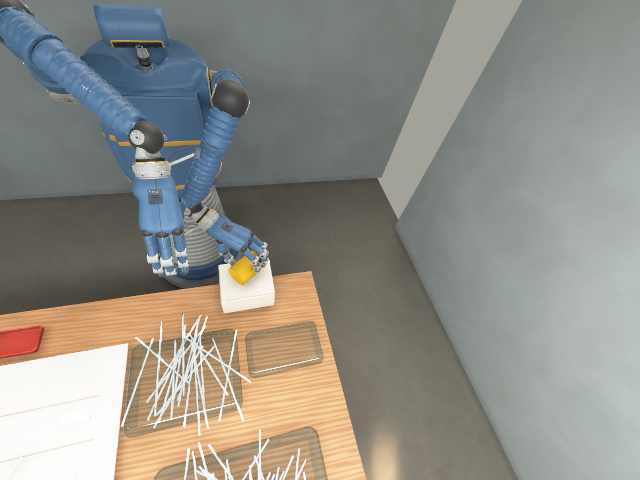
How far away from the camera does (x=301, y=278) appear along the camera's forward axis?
4.743 feet

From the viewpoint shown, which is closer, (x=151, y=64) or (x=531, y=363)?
(x=151, y=64)

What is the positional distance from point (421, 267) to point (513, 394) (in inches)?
40.22

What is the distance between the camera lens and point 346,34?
1.946m

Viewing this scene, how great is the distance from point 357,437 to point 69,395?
1.433 metres

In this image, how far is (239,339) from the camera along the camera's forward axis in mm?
1233

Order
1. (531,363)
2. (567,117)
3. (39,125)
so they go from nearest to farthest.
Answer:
(567,117), (531,363), (39,125)

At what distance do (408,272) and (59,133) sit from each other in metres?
2.725

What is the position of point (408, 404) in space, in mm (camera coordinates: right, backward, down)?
(560, -1884, 1040)

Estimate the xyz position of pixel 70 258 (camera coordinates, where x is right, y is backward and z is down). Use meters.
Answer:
(-1.765, -2.107, 0.131)

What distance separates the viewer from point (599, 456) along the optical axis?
51.38 inches

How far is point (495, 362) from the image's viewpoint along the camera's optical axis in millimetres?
1804

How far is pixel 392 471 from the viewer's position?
1.666m

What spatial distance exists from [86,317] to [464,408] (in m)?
2.149

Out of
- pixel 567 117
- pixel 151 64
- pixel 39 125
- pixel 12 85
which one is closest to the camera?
pixel 151 64

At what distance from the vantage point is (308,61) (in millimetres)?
2024

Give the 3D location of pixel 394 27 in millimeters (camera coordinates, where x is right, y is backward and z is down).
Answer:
(496, -1983, -1414)

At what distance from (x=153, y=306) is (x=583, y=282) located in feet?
6.060

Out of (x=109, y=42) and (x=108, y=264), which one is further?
(x=108, y=264)

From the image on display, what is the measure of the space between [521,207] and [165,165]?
1623mm

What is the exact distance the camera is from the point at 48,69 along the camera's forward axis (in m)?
0.694

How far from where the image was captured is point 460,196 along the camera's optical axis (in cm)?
193.1

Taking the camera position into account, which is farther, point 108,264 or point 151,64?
point 108,264
